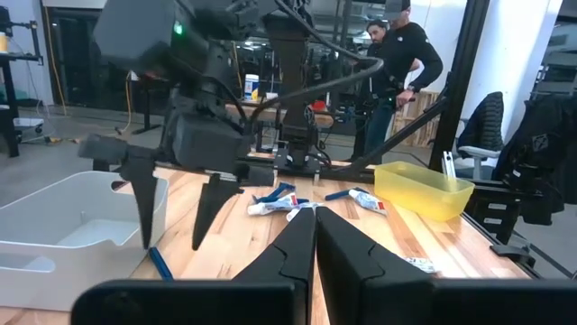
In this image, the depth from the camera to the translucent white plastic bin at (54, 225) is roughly 0.38 meters.
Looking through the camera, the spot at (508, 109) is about 3.34 meters away.
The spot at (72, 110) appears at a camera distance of 4.07 meters.
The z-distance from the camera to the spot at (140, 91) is 4.02 meters.
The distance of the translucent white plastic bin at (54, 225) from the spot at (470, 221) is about 0.73 meters.
